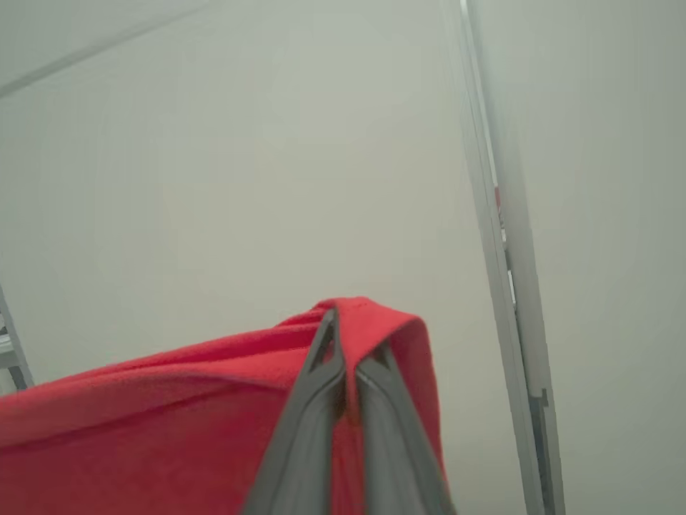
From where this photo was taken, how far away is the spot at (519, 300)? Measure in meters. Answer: The depth is 0.540 meters.
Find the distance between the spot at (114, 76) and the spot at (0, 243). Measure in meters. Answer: The distance is about 0.432 meters.
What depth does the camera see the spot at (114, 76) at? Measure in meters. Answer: Somewhere near 0.622 meters.
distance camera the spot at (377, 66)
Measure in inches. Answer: 21.7 inches.
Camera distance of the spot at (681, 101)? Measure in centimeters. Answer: That's 46.5 centimeters.
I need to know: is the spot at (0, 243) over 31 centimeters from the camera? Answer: yes
